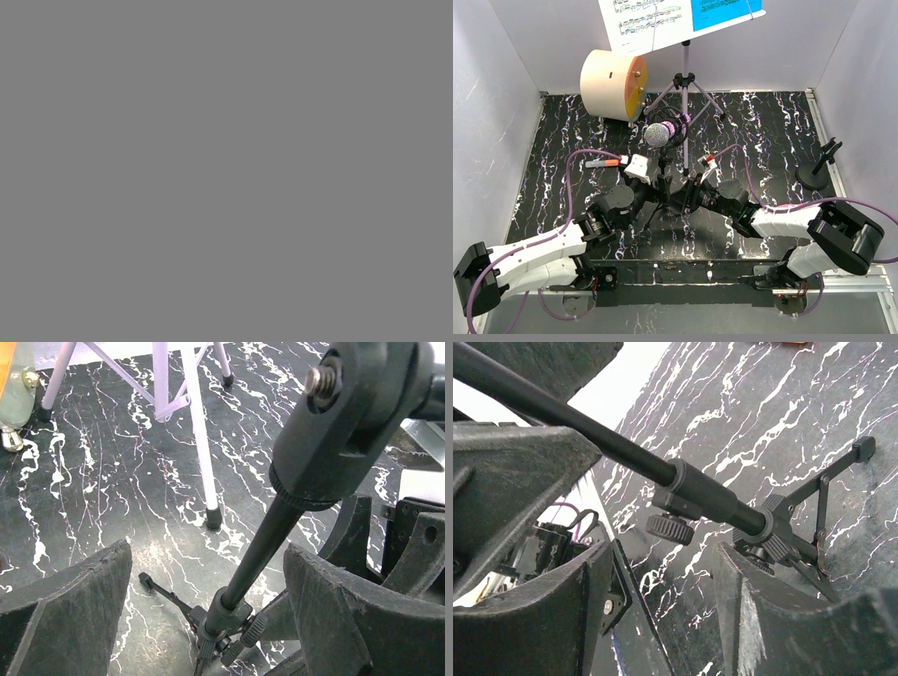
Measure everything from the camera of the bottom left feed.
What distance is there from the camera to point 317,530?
40.7 centimetres

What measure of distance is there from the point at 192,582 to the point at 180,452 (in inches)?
7.96

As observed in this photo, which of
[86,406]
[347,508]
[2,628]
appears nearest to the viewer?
[2,628]

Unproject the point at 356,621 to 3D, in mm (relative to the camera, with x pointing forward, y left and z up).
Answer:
(77, -34, -29)

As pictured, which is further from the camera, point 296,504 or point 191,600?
point 191,600

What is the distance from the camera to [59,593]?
80 millimetres

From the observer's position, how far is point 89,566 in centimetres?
10.5

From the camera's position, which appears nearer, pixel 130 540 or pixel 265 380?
pixel 130 540

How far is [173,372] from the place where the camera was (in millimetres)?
559

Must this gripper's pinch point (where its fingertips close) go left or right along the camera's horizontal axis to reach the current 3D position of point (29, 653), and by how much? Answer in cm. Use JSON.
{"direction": "left", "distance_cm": 3.5}

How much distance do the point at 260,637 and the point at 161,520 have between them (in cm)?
21.6

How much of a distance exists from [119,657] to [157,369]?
1.101 feet

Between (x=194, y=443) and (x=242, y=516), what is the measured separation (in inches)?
5.77

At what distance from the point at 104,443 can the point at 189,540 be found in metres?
0.20

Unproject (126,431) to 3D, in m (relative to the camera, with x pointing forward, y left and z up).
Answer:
(0.459, 0.149, 0.120)

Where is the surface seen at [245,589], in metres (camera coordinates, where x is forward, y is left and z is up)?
(0.148, -0.011, -0.039)

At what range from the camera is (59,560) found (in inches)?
13.14

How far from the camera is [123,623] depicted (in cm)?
30.7

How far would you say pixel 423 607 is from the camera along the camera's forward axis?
0.07m

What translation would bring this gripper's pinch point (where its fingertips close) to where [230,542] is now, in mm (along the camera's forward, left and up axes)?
(230, -18, -22)

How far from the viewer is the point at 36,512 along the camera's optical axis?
14.24 inches

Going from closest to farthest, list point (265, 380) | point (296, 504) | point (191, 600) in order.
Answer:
point (296, 504), point (191, 600), point (265, 380)

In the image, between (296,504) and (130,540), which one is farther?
(130,540)

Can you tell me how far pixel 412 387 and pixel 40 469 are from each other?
0.44 metres

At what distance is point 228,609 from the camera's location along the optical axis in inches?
6.84

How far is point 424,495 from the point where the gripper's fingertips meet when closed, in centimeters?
12.8

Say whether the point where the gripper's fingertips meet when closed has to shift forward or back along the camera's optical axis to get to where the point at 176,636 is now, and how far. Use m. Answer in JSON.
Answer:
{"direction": "forward", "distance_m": 0.159}
